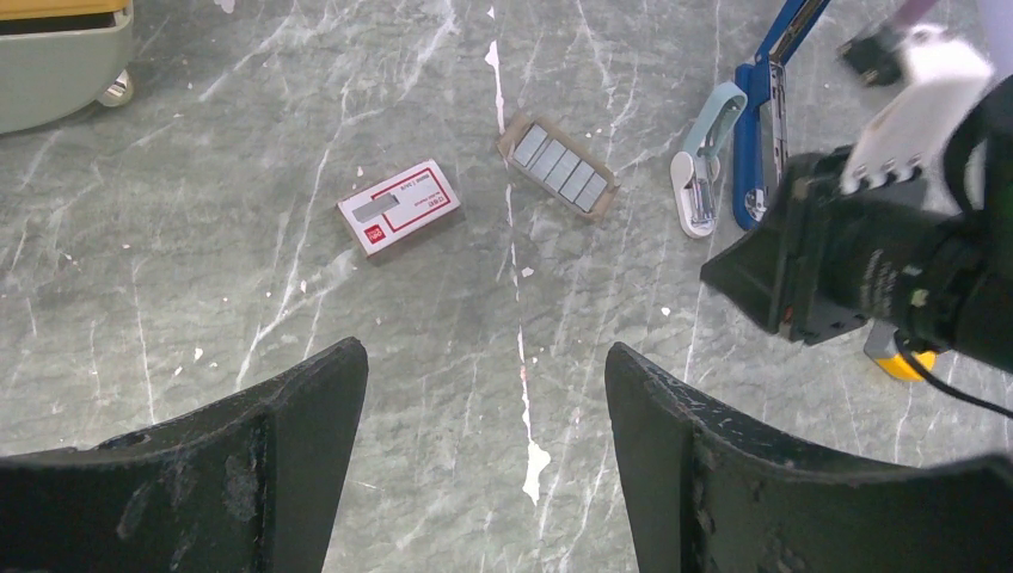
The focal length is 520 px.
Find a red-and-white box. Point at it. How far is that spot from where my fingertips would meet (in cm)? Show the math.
Where the fingertips would meet: at (483, 350), depth ~ 14.9 cm
Red-and-white box: at (406, 202), depth ~ 32.4 cm
Ahead = object depth - fingertip depth = 32.4 - 14.9 = 17.5 cm
Right of the fingertips ~ -5.6 cm
Down from the fingertips ~ -7.2 cm
Total distance = sqrt(ahead**2 + right**2 + down**2) = sqrt(17.5**2 + (-5.6)**2 + (-7.2)**2) = 19.7 cm
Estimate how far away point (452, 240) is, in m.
0.345
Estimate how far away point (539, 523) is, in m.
0.329
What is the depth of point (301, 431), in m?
0.102
